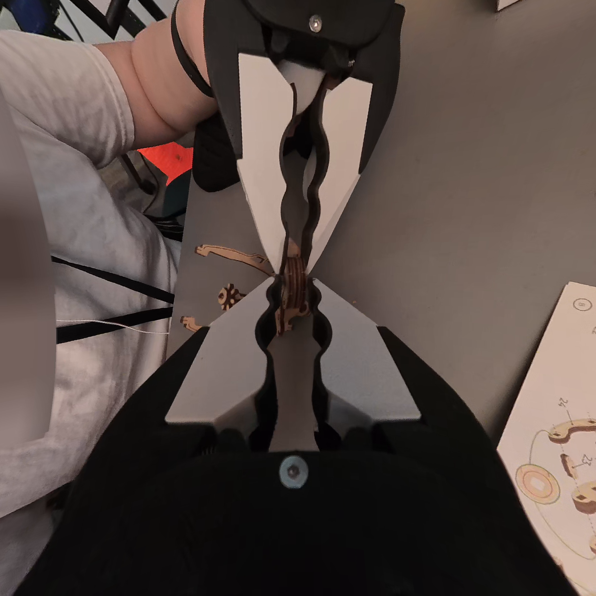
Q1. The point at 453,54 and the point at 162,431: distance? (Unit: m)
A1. 0.286 m

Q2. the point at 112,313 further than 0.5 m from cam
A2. no

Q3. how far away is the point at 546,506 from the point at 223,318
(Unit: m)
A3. 0.164 m

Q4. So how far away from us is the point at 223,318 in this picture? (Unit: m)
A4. 0.099 m

